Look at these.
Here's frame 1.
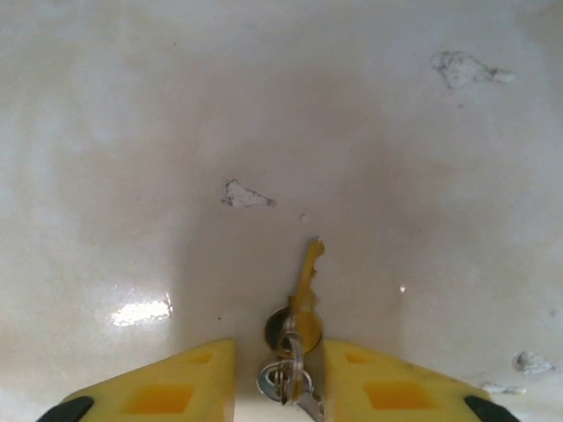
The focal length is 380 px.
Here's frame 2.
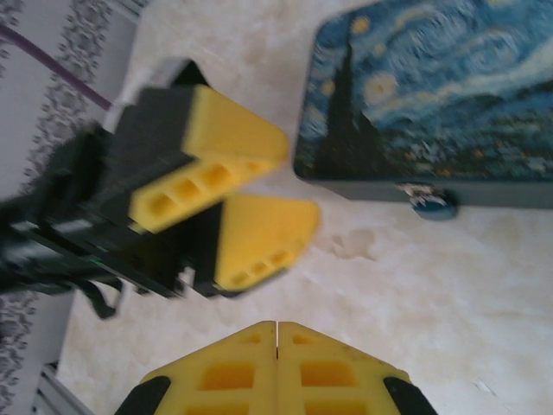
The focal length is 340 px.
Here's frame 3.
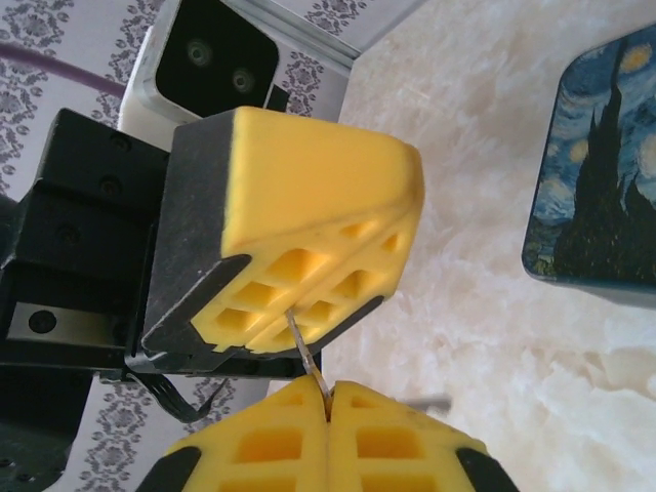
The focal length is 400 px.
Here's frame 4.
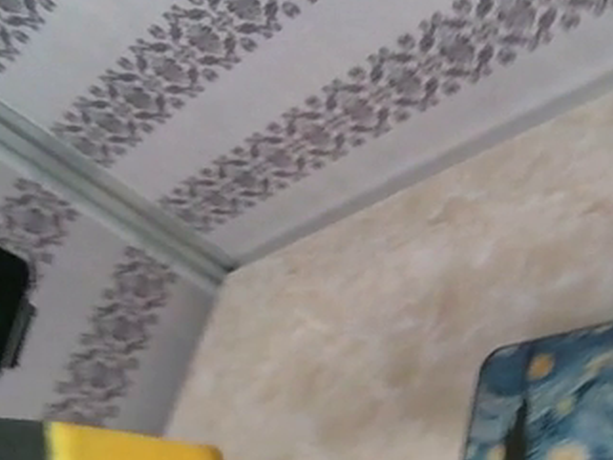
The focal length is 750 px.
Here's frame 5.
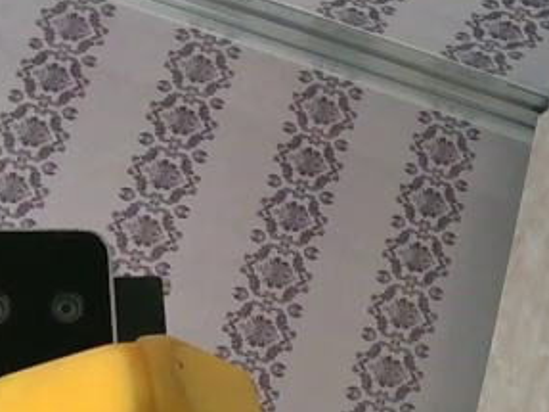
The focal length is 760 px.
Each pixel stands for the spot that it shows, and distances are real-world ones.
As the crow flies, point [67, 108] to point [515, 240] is 17.9 in.
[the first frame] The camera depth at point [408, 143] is 3.1 in.
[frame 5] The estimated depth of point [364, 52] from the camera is 31.4 in.
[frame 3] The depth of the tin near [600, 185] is 7.5 in.
